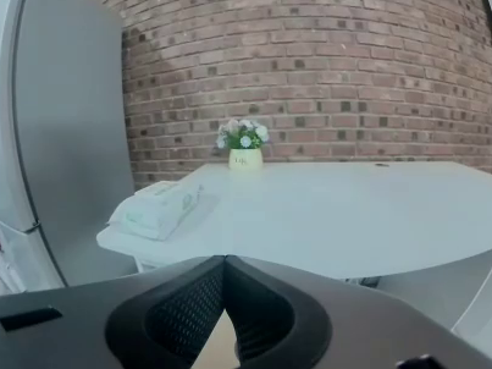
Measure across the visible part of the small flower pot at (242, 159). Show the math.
True span ≈ 11.3 cm
Edge pixels: (230, 160), (261, 160)
Apparent span = 261 - 230 = 31 px
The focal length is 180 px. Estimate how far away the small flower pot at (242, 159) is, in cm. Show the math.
Distance = focal length * true span / apparent span = 180 * 11.3 / 31 = 65.6 cm
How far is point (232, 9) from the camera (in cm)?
64.8
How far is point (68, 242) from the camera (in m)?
0.476
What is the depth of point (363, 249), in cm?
20.4
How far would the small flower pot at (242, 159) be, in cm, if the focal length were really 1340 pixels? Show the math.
Distance = focal length * true span / apparent span = 1340 * 11.3 / 31 = 488.5 cm
